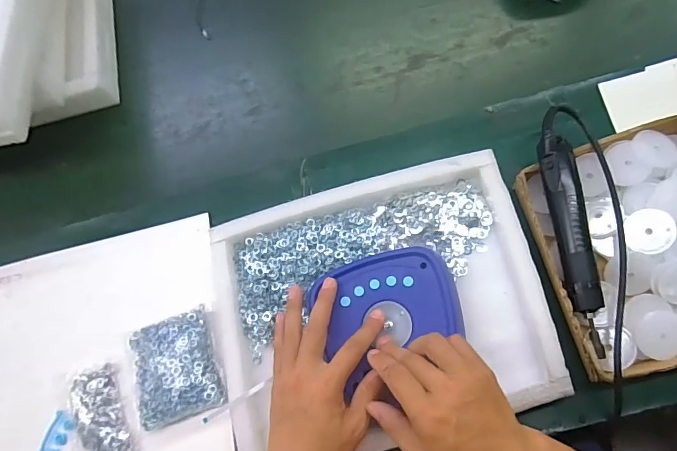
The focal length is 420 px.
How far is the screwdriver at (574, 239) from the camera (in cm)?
44.6
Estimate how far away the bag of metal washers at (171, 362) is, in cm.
49.2
